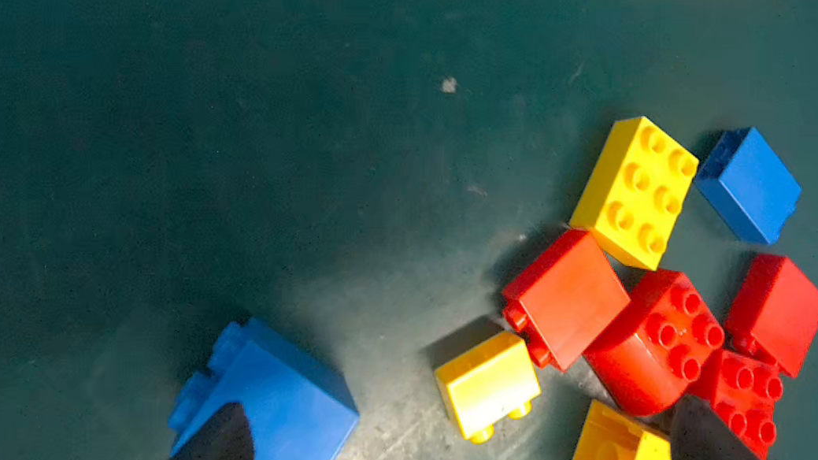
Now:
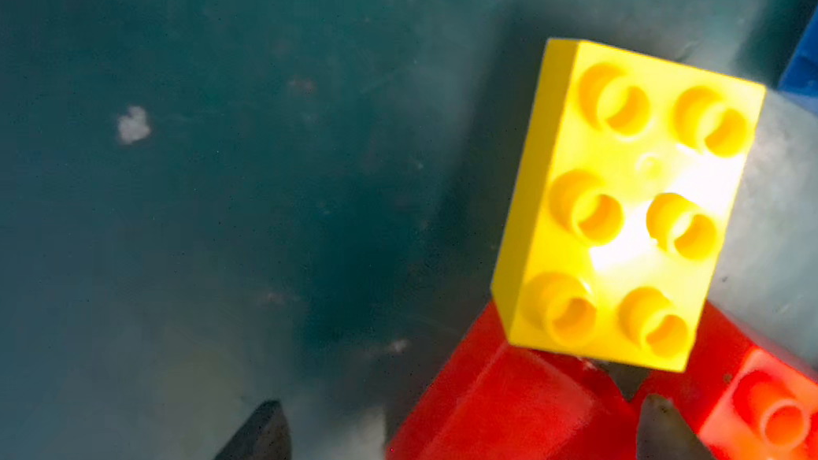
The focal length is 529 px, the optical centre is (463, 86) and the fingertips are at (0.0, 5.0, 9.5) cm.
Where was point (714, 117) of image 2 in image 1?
[683, 162]
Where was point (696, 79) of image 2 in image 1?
[678, 147]
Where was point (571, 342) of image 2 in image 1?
[621, 237]
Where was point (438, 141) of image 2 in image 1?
[564, 146]
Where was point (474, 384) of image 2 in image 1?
[575, 246]
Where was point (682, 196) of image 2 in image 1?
[668, 188]
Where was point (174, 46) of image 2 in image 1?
[476, 61]
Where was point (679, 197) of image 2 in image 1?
[667, 188]
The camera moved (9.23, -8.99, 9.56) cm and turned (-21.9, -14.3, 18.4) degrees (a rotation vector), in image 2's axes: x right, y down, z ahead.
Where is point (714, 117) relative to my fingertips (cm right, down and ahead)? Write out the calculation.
Same point in image 1: (683, 162)
Lens distortion: small
Corrected for the turn = (683, 162) rotated by (21.9, 14.3, -18.4) degrees = (856, -161)
Shift in y = -161 - 117 = -278 px
Pixels from centre = -161 - 86 = -247 px
Depth = (focal length · move down - pixels from centre · move ahead) / shift = (529 · (-8.99) - (-247) · 9.56) / (-278) = (-4755.71 - (-2361.32)) / (-278) = -2394.39 / (-278) = 8.6 cm
Right of the camera = (x - centre x) · depth / focal length = (714 - 463) · 8.6 / 529 = 4.1 cm
Down from the camera = (y - centre y) · depth / focal length = (117 - 86) · 8.6 / 529 = 0.5 cm
From the fingertips = (right, down, depth) - fingertips = (4.1, 0.5, 8.6) - (0.0, 5.0, 9.5) = (4.1, -4.5, -0.9) cm
Between the fingers? no
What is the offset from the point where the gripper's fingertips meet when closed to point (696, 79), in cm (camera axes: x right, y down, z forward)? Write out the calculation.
Same point in image 1: (678, 147)
Lens distortion: small
Corrected for the turn = (678, 147) rotated by (21.9, 14.3, -18.4) degrees = (847, -177)
Shift in y = -177 - 79 = -256 px
Pixels from centre = -177 - 86 = -263 px
Depth = (focal length · move down - pixels from centre · move ahead) / shift = (529 · (-8.99) - (-263) · 9.56) / (-256) = (-4755.71 - (-2514.28)) / (-256) = -2241.43 / (-256) = 8.8 cm
Right of the camera = (x - centre x) · depth / focal length = (696 - 463) · 8.8 / 529 = 3.9 cm
Down from the camera = (y - centre y) · depth / focal length = (79 - 86) · 8.8 / 529 = -0.1 cm
From the fingertips = (right, down, depth) - fingertips = (3.9, -0.1, 8.8) - (0.0, 5.0, 9.5) = (3.9, -5.1, -0.7) cm
Between the fingers? no
